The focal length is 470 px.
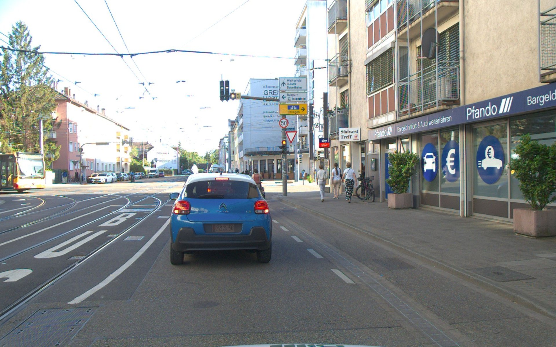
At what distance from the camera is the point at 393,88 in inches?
657

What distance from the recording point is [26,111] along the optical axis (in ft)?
194

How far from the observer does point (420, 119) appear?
48.4 ft

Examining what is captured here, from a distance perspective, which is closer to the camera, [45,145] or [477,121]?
[477,121]

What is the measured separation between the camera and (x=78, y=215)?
639 inches

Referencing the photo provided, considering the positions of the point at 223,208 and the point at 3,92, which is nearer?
the point at 223,208

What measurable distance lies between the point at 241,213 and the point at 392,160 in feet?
32.9

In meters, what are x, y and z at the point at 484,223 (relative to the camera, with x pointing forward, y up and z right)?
(11.40, -1.22, 4.91)

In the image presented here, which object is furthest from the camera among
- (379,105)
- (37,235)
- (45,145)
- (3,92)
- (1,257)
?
(45,145)

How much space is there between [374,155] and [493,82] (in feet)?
29.6

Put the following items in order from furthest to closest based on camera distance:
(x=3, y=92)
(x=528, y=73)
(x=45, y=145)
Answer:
1. (x=45, y=145)
2. (x=3, y=92)
3. (x=528, y=73)

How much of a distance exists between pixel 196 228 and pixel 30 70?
6116cm

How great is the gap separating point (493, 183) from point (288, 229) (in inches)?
211

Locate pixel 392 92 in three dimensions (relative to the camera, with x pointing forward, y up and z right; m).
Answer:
(16.69, 2.64, 3.94)

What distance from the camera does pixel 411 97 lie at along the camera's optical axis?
16.3 meters

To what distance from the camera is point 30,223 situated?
46.1 feet

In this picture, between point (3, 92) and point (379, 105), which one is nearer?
point (379, 105)

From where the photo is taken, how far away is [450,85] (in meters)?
13.3

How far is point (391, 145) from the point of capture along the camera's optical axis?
1939cm

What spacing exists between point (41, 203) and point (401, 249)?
20274mm

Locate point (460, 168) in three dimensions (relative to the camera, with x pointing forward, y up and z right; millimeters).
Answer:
(13417, 54, 5112)

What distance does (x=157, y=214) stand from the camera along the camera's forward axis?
54.8 feet

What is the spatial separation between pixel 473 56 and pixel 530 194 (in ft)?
15.7
